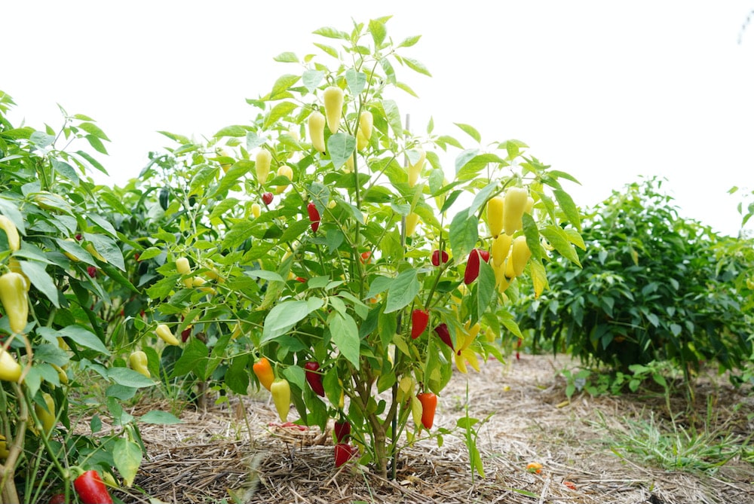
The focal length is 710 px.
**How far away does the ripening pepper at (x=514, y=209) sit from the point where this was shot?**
About 4.1 feet

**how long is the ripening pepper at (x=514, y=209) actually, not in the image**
About 0.3 feet

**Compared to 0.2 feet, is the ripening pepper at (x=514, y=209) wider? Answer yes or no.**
No

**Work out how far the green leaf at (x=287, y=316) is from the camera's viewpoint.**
About 4.1 feet

